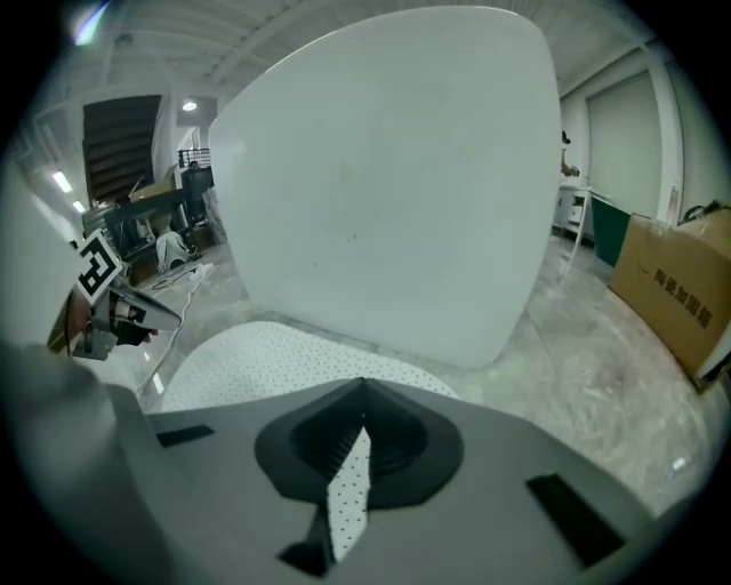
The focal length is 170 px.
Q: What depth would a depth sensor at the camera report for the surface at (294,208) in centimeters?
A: 27.1cm
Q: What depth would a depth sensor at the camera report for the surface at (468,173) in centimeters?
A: 15.5cm
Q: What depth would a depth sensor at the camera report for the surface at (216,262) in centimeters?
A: 112.9cm
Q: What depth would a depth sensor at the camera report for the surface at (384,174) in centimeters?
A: 19.2cm
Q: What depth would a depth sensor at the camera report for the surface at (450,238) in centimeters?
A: 20.3cm
